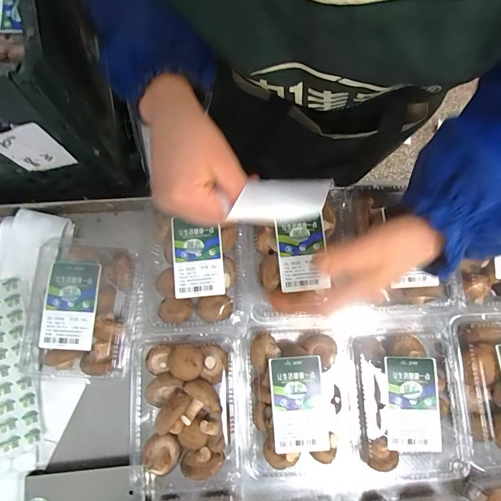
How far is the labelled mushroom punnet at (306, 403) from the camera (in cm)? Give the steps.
Edge pixels: (302, 332), (301, 474)
True span ~ 17.1 cm
Span in pixels = sqrt((302 - 301)**2 + (474 - 332)**2) = 142 px
Focal length ~ 340 px
Distance from the camera = focal length * true span / span in pixels = 340 * 17.1 / 142 = 40.9 cm
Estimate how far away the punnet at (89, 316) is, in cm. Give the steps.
Edge pixels: (78, 239), (78, 377)
True span ~ 17.4 cm
Span in pixels = 377 - 239 = 138 px
Distance from the camera = focal length * true span / span in pixels = 340 * 17.4 / 138 = 42.9 cm
